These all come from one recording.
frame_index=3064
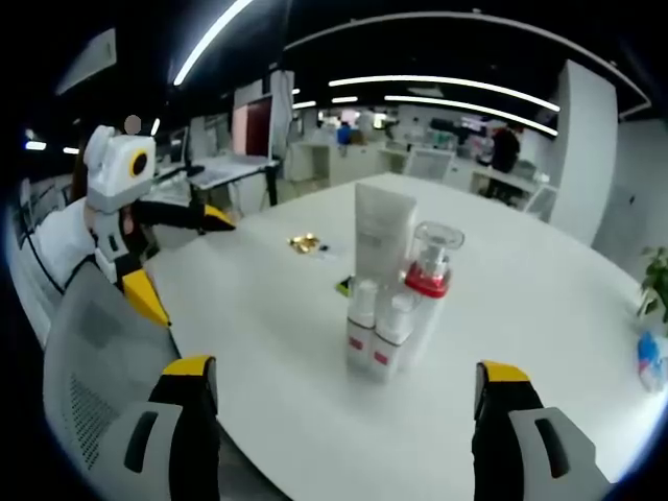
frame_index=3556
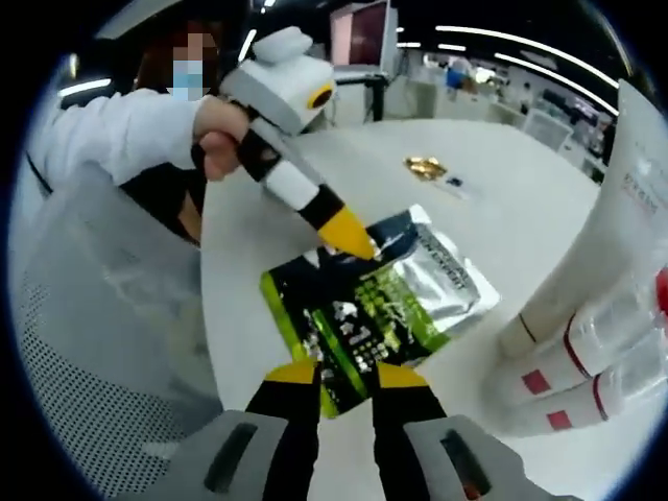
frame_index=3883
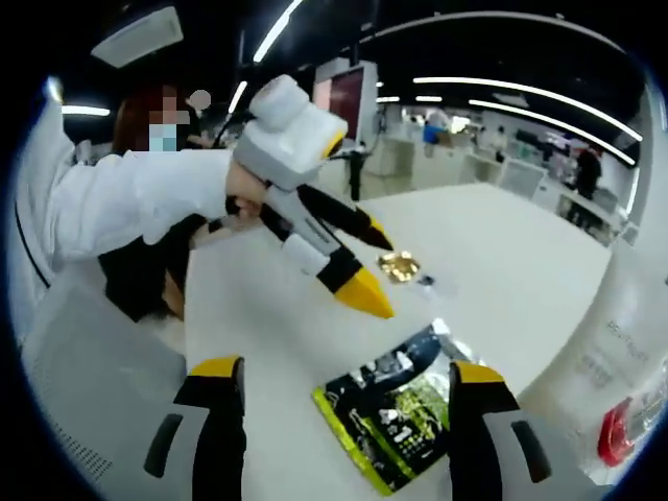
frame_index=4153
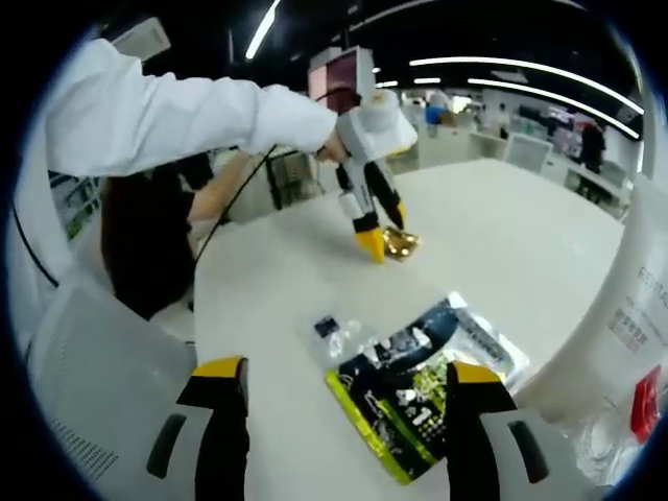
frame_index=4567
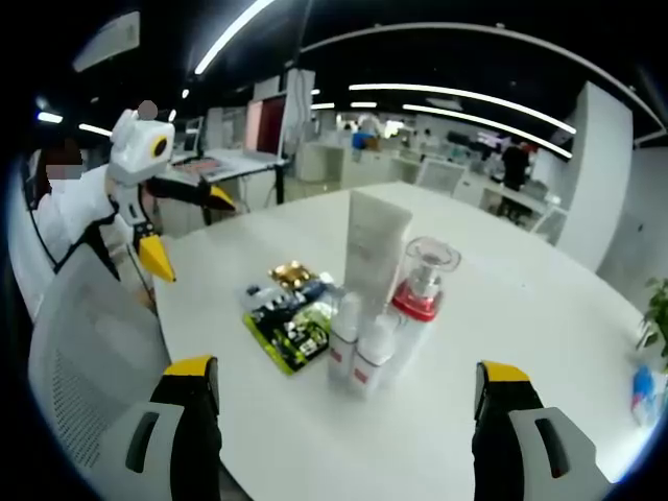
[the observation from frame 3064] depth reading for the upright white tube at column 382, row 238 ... 0.19 m
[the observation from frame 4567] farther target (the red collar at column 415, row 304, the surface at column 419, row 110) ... the surface at column 419, row 110
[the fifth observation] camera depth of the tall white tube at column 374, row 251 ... 0.17 m
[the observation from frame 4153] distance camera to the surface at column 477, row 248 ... 0.29 m
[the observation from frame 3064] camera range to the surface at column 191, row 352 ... 0.23 m
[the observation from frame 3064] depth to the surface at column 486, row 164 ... 2.49 m
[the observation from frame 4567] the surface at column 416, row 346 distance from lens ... 0.17 m
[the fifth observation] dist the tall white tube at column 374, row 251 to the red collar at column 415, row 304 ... 0.05 m
